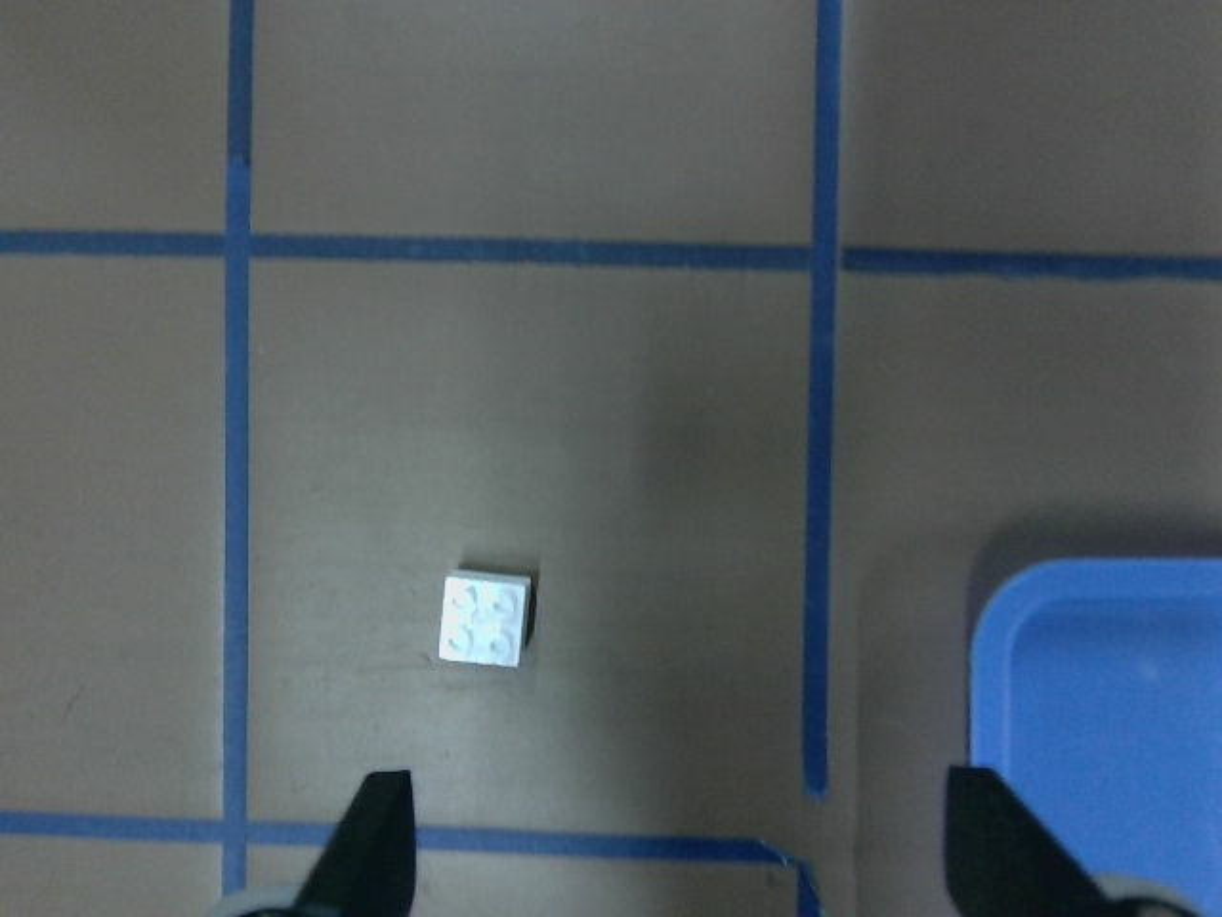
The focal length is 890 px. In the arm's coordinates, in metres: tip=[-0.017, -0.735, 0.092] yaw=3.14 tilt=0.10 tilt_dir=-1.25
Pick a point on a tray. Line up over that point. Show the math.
Tray: at (1098, 583)
Where the gripper would land: (666, 593)
Error right in the image ≈ 0.158 m
Error up in the image ≈ 0.005 m
Image right, in the arm's axes = (cos(yaw), sin(yaw)) = (cos(3.14), sin(3.14)) = (-1.000, 0.002)
Image up, in the arm's axes = (-sin(yaw), cos(yaw)) = (-0.002, -1.000)
Move = error right × image right + error up × image up = 0.158 × (-1.000, 0.002) + 0.005 × (-0.002, -1.000) = (-0.158, -0.005) m
Goal = tip + move = (-0.017, -0.735) + (-0.158, -0.005) = (-0.175, -0.740) m
Length of the move = √((-0.158)² + (-0.005)²) = 0.158 m
Lined up before moving (within 0.02 m)? 0.158 ≥ 0.02, so no
